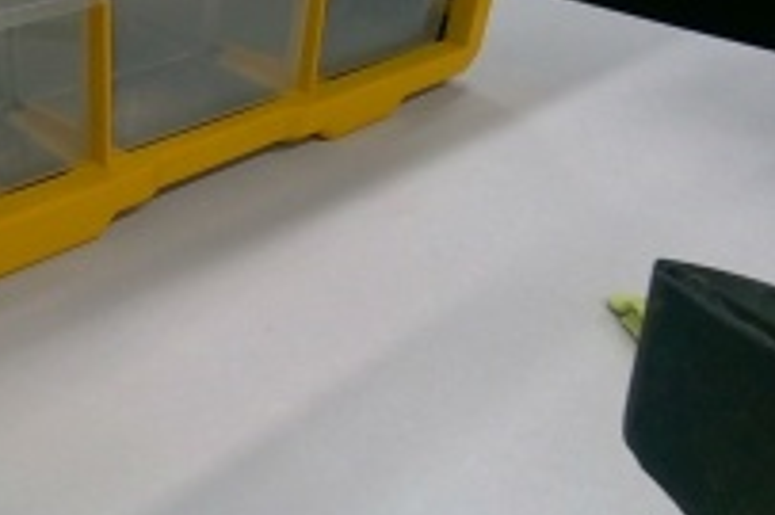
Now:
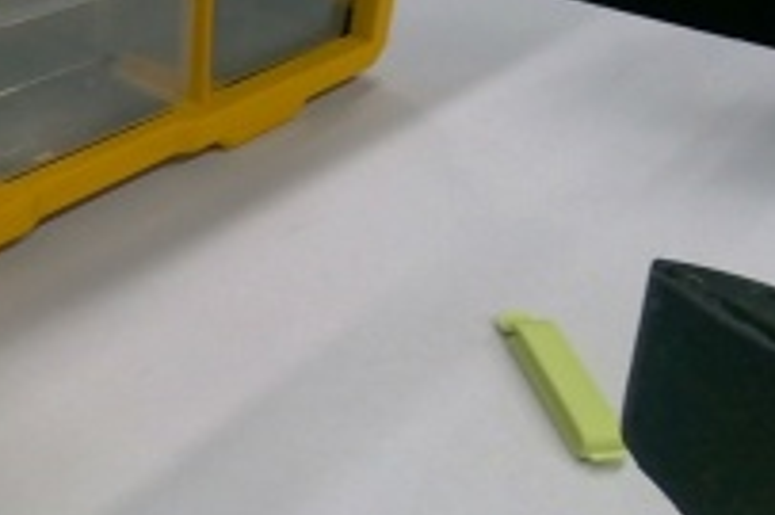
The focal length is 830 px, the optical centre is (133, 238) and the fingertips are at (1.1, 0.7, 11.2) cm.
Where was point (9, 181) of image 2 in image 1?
[132, 150]
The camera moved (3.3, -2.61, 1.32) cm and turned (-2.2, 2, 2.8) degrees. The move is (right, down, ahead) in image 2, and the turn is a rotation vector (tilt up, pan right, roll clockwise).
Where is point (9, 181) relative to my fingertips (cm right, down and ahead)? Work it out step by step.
In image 1: (132, 150)
Lens distortion: small
Corrected for the turn = (132, 150) rotated by (2.2, -2, -2.8) degrees = (98, 118)
Parallax in x = 98 - 9 = 89 px
Pixels from centre = 98 - 133 = -35 px
Depth = (focal length * move right - pixels from centre * move ahead) / parallax = (830 * 3.3 - (-35) * 1.32) / 89 = (2739 - (-46.2)) / 89 = 2785.2 / 89 = 31.3 cm
Right of the camera = (x - centre x) * depth / focal length = (9 - 133) * 31.3 / 830 = -4.7 cm
Down from the camera = (y - centre y) * depth / focal length = (181 - 238) * 31.3 / 830 = -2.1 cm
Offset = (right, down, depth) - fingertips = (-4.7, -2.1, 31.3) - (1.1, 0.7, 11.2) = (-5.8, -2.8, 20.1) cm
Is that point where the fingertips would close? no
